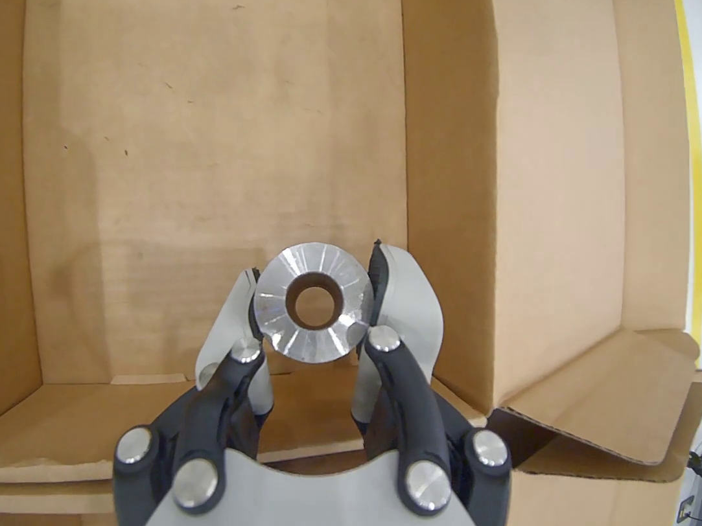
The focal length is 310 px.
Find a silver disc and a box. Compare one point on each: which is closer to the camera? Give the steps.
Silver disc: at (308, 265), depth ~ 11.0 cm
Box: at (139, 120), depth ~ 15.6 cm
Depths: 11.0 < 15.6
Answer: silver disc
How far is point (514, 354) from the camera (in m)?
0.132
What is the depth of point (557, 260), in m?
0.150
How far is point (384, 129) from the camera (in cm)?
17.9
